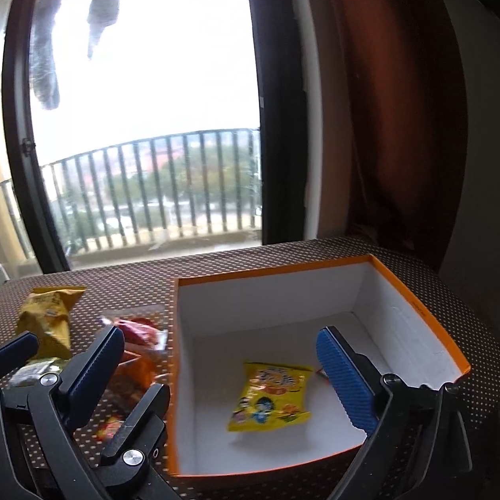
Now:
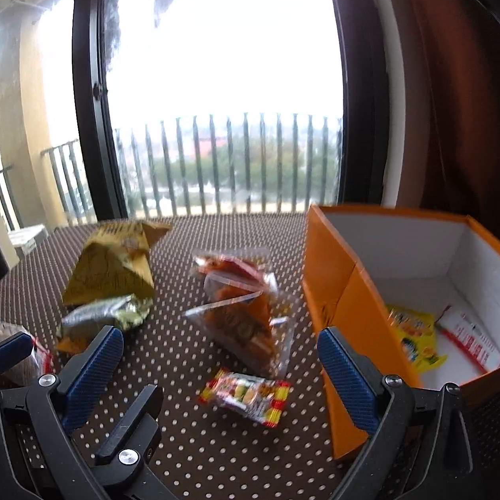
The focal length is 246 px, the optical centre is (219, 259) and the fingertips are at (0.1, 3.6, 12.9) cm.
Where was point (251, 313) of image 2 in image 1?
[132, 374]
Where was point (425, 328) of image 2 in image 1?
[293, 384]
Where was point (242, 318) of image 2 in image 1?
[124, 379]
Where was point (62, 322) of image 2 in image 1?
[9, 381]
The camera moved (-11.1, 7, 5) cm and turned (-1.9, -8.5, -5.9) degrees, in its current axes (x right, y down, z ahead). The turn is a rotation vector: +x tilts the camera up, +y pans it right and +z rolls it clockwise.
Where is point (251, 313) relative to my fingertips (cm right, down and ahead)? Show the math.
Same point in image 1: (132, 374)
Lens distortion: too large to triangulate
Depth by eye ≈ 23.2 cm
Right of the camera = (x - centre x) * depth / focal length = (251 - 219) * 23.2 / 246 = 3.0 cm
Down from the camera = (y - centre y) * depth / focal length = (313 - 259) * 23.2 / 246 = 5.1 cm
Offset = (right, down, depth) - fingertips = (3.0, 5.1, 23.2) - (0.1, 3.6, 12.9) = (2.9, 1.5, 10.3) cm
Would the fingertips close on that exact spot? no
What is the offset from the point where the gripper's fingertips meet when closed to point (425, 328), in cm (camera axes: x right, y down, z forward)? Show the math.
Same point in image 1: (293, 384)
Lens distortion: too large to triangulate
Depth by eye ≈ 18.0 cm
Right of the camera ≈ 21.4 cm
Down from the camera ≈ 7.2 cm
Offset = (right, down, depth) - fingertips = (21.4, 7.2, 18.0) - (0.1, 3.6, 12.9) = (21.3, 3.6, 5.1) cm
Would the fingertips close on that exact spot? no
